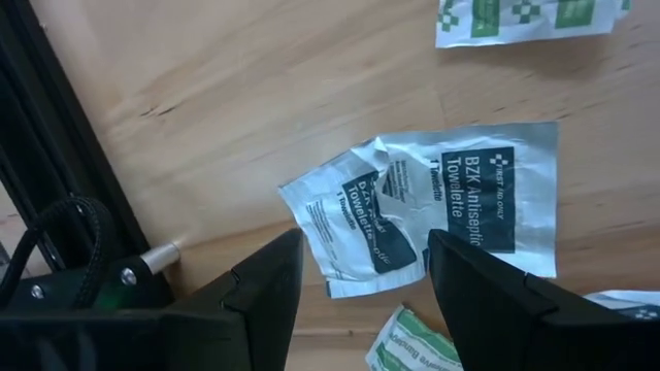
(1) Depth reading at the spot at (101, 89)? In meters, please.
Solution: 0.169 m
(2) Determine the additional camera distance of the spot at (137, 73) over the spot at (568, 222). In meters, please.
Solution: 0.054 m
(3) Between the spot at (634, 82) and the spot at (382, 203), what's closest to the camera?
Solution: the spot at (634, 82)
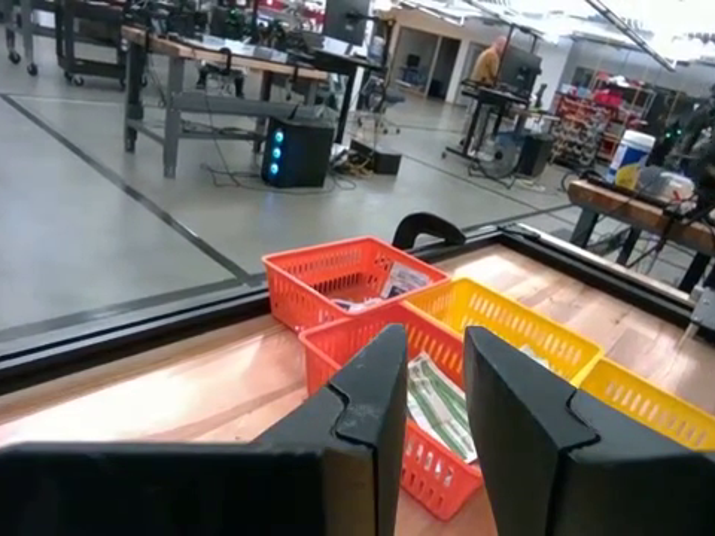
(4) Depth reading at the spot at (507, 179)? In meters, please.
Solution: 3.932 m
(5) Determine the additional camera distance of the spot at (612, 201) over the spot at (417, 484). In meters, please.
Solution: 0.979 m
(6) Between the spot at (90, 124) and the spot at (29, 215), what's closest to the camera?
Solution: the spot at (29, 215)
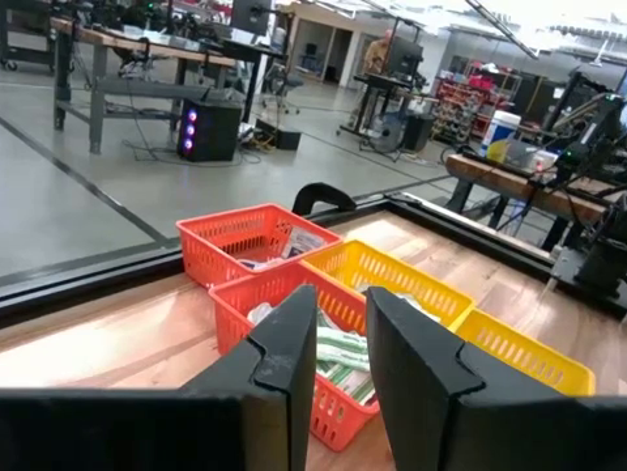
(7) Depth reading at the spot at (554, 41)? In meters, please.
Solution: 3.624 m
(8) Determine the additional camera distance of the spot at (135, 149) over the spot at (77, 450). In meters, please.
Solution: 2.999 m
(9) Between the spot at (532, 56) and the spot at (16, 245), what's closest to the camera?
Solution: the spot at (16, 245)
